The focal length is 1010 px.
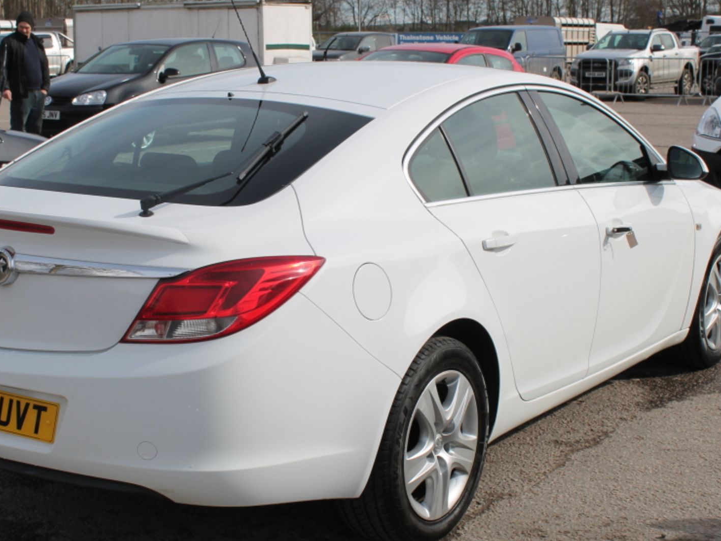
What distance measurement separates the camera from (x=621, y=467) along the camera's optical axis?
3.95 metres

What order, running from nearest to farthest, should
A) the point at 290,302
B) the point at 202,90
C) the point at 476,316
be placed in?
the point at 290,302
the point at 476,316
the point at 202,90

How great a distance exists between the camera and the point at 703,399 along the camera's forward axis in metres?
4.81

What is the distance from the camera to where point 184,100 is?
3762mm

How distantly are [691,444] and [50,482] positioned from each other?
8.41 ft

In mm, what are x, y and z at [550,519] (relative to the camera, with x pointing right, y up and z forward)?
(646, -846, 3466)

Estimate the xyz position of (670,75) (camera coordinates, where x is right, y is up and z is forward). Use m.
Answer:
(8.67, 5.46, 28.83)

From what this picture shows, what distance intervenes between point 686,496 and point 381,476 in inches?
52.0

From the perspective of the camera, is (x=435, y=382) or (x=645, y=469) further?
(x=645, y=469)

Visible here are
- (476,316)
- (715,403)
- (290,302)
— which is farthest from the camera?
(715,403)

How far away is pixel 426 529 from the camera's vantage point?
3.17 metres

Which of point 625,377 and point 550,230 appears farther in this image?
point 625,377

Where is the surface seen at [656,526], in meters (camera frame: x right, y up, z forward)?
(0.99, -0.86, 3.42)

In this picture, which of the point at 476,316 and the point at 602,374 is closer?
the point at 476,316

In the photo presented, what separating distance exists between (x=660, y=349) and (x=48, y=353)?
297cm

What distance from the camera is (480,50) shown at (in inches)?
570

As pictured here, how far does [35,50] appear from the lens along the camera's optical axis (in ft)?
41.9

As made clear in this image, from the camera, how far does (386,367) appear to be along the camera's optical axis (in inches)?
115

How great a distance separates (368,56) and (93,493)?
11120 mm

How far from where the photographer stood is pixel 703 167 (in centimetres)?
469

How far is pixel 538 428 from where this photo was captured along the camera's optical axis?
4.40 meters

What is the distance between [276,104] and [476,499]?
157 cm

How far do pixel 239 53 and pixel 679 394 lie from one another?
45.6ft
